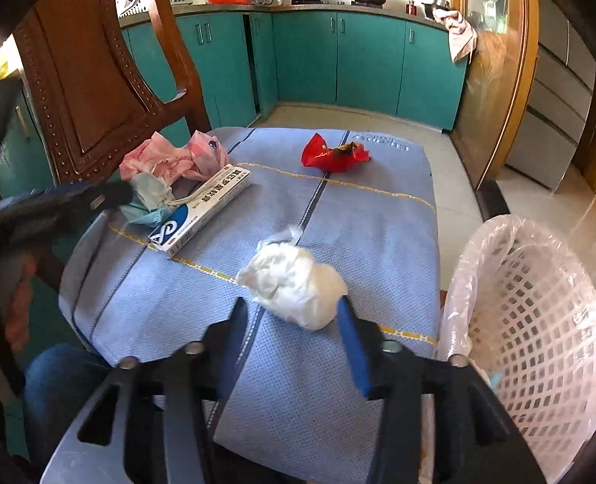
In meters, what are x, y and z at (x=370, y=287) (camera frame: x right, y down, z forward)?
(0.059, 0.037, 0.182)

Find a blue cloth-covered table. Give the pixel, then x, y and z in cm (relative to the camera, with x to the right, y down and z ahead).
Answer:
(336, 232), at (3.6, -0.9, 22.1)

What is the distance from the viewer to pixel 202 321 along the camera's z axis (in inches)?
6.75

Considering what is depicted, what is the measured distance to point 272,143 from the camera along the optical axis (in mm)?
344

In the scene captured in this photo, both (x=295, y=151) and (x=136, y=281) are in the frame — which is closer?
(x=136, y=281)

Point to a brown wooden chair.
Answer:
(90, 90)

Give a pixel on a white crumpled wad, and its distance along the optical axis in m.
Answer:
[294, 285], 0.137 m

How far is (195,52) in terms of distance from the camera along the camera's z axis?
635 mm

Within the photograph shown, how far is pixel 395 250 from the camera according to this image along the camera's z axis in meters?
0.203

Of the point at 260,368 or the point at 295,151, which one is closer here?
the point at 260,368

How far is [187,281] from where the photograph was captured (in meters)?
0.197

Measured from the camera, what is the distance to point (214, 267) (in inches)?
8.05

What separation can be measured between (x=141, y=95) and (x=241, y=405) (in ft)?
1.299

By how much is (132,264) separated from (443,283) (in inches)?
31.07

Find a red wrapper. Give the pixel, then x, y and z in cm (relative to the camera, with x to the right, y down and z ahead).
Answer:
(332, 153), at (3.9, -10.0, 25.2)

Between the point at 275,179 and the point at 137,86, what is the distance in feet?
0.856

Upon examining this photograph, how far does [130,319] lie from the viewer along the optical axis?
171 millimetres

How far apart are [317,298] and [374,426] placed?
9.9cm

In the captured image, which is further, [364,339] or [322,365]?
[322,365]

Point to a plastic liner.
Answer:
(528, 312)

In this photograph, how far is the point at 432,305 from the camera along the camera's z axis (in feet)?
0.542

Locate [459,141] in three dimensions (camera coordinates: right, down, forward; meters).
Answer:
(1.026, -0.642, 1.143)
